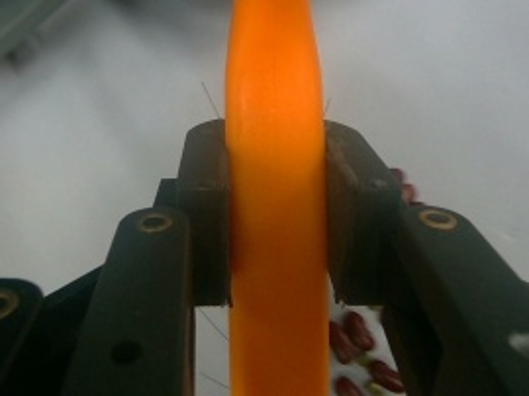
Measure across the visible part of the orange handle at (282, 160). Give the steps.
True size ≈ 1.7 cm
Opposite edges: (230, 161), (323, 160)
Size in the image = √((323 - 230)² + (161 - 160)²) = 93 px
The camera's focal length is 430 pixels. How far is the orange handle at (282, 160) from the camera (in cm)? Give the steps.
Depth = focal length × true size / size in the image = 430 × 1.7 / 93 = 7.9 cm
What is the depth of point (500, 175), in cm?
16.9
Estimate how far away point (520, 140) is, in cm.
17.0
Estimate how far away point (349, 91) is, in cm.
19.1
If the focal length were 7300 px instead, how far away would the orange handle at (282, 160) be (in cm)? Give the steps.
Depth = focal length × true size / size in the image = 7300 × 1.7 / 93 = 133.4 cm
